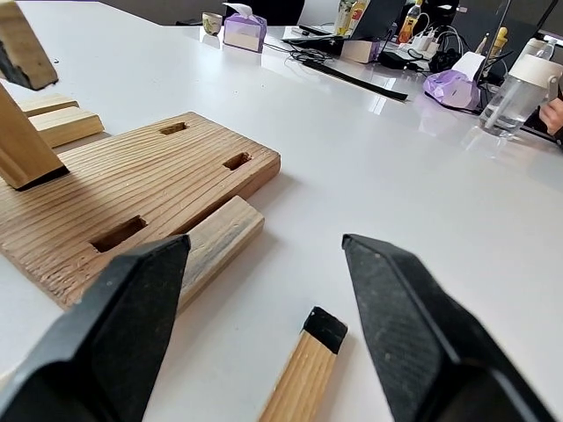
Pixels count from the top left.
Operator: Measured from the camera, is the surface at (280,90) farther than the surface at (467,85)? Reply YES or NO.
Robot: NO
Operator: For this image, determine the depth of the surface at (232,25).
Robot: 0.65 meters
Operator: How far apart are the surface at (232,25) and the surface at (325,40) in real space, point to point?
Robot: 0.30 meters
